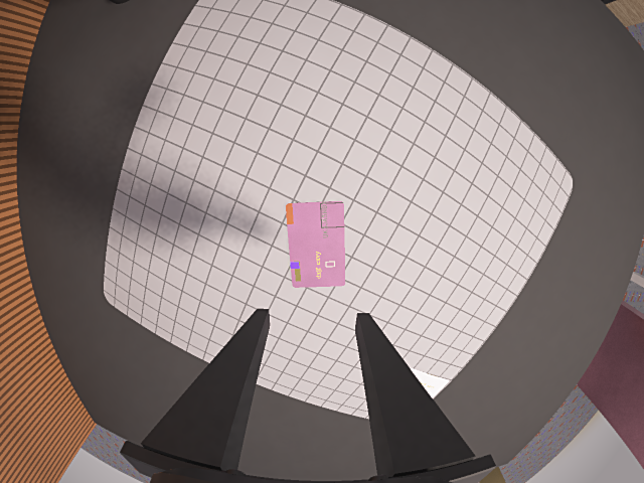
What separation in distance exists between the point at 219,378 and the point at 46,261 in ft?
1.493

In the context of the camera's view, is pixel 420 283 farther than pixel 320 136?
Yes

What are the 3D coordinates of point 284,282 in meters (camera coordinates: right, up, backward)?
(-0.038, -0.042, -0.266)

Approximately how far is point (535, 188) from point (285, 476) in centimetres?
67.4

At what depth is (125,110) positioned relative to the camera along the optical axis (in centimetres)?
21.1

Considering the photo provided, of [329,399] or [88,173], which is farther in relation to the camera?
[329,399]

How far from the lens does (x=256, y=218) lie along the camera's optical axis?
247 millimetres

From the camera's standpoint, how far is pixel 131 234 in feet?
0.829

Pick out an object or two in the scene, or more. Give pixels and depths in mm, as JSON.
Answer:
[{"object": "card", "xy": [316, 244], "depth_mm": 253}]

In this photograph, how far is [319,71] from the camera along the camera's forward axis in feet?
0.679

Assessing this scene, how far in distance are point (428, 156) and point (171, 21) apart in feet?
1.022

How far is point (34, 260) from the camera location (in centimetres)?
26.7

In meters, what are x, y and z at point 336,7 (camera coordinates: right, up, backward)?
(0.014, 0.227, -0.185)

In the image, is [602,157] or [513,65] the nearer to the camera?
[513,65]

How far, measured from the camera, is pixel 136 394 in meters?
0.339

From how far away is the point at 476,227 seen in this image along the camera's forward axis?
0.812ft

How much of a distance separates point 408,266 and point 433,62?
20.8 cm

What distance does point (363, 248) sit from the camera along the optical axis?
0.836 feet
